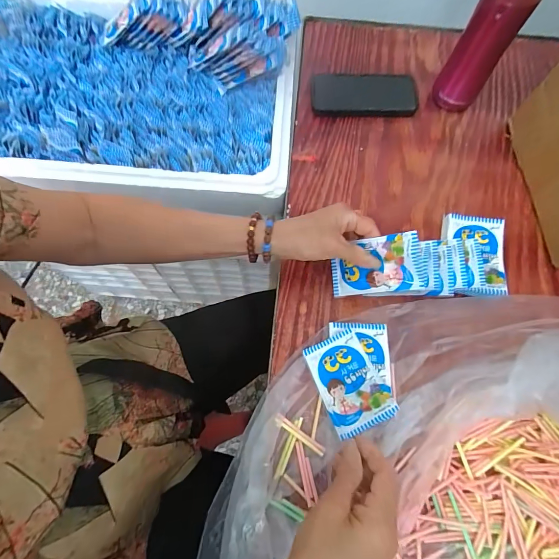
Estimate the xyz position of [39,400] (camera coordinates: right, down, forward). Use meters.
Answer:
(-0.176, 0.089, 0.232)

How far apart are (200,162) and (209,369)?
1.121ft

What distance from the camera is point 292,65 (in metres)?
0.548

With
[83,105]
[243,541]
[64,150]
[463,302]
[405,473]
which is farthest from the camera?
[83,105]

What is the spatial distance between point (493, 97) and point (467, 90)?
9.2 cm

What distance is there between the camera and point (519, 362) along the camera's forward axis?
1.019 ft

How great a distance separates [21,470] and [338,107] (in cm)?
56.9

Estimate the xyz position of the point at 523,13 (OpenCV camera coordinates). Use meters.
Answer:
(0.300, -0.326, 0.401)

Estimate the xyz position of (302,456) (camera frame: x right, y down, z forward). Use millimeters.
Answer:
(24, 190, 340)

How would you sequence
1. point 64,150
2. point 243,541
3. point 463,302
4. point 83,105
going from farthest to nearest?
point 83,105, point 64,150, point 463,302, point 243,541

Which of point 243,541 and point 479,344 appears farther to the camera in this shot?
point 479,344

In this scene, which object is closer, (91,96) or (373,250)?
(373,250)

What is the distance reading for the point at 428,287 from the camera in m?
0.375

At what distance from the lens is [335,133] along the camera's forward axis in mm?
506

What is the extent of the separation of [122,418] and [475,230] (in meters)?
0.482

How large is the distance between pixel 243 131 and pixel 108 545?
54.6 cm

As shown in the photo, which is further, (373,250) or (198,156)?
(198,156)

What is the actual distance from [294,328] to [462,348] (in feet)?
0.630

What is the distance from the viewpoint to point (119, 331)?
1.385ft

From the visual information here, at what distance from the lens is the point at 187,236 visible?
1.166 feet

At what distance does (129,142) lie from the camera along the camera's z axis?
50.7 centimetres

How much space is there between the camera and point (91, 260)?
360 mm

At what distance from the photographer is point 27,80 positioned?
21.68 inches
